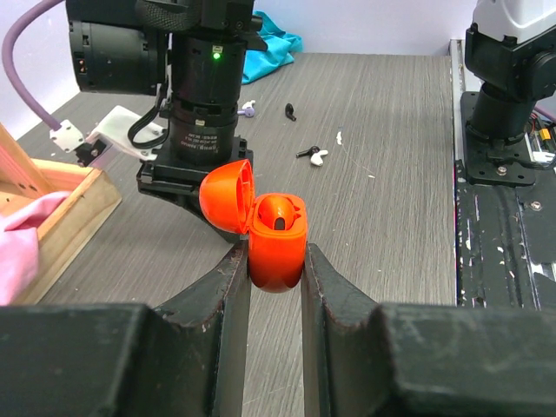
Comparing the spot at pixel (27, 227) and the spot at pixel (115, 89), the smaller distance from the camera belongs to the spot at pixel (115, 89).
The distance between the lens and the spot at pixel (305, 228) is 0.12 m.
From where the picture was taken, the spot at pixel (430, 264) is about 0.33 m away.
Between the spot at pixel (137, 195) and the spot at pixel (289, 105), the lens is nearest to the spot at pixel (137, 195).
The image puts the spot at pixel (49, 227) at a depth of 0.35 m.
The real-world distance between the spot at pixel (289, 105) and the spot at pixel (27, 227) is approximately 0.39 m.
